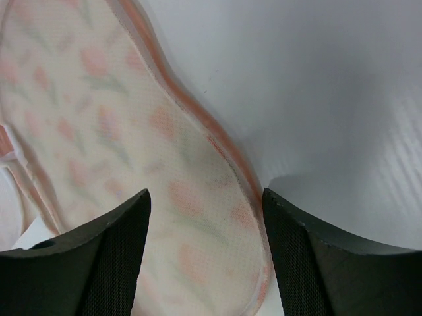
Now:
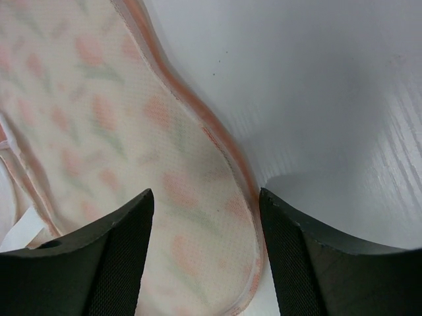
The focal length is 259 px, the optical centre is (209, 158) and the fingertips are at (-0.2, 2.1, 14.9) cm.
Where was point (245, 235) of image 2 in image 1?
[251, 242]
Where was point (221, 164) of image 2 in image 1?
[226, 173]
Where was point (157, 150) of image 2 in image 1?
[163, 159]
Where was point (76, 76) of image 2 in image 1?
[81, 88]
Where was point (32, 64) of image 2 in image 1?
[39, 76]
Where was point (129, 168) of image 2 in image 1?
[135, 177]
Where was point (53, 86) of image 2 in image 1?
[59, 98]
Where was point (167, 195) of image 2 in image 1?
[173, 203]
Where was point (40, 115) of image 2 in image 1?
[46, 126]
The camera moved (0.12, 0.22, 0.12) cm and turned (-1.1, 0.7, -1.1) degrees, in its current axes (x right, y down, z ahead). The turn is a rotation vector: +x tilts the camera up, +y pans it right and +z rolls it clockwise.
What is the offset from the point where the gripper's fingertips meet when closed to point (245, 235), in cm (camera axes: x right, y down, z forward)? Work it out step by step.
Match in image 1: (251, 242)
Lens distortion: small
With the camera's turn undone = (251, 242) rotated by (1.1, -0.7, 1.1) degrees = (246, 237)
Shift in y = 237 - 235 = 2 px, too small to triangulate
Estimated depth ≈ 16.2 cm
Right of the camera = (x - centre x) × depth / focal length = (245 - 209) × 16.2 / 259 = 2.3 cm
Down from the camera = (y - centre y) × depth / focal length = (235 - 158) × 16.2 / 259 = 4.8 cm
Offset = (right, down, depth) - fingertips = (2.3, 4.8, 16.2) - (-0.2, 2.1, 14.9) = (2.5, 2.7, 1.3) cm
If I closed now, would that point be between the fingertips? no
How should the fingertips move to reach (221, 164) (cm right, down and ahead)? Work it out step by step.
Match in image 1: (226, 173)
Lens distortion: small
With the camera's turn undone = (226, 173) rotated by (1.1, -0.7, 1.1) degrees = (223, 168)
Shift in y = 168 - 164 = 4 px, too small to triangulate
Estimated depth ≈ 15.8 cm
Right of the camera = (x - centre x) × depth / focal length = (221 - 209) × 15.8 / 259 = 0.7 cm
Down from the camera = (y - centre y) × depth / focal length = (164 - 158) × 15.8 / 259 = 0.4 cm
Offset = (right, down, depth) - fingertips = (0.7, 0.4, 15.8) - (-0.2, 2.1, 14.9) = (0.9, -1.7, 0.9) cm
If I closed now, would that point be between the fingertips? no
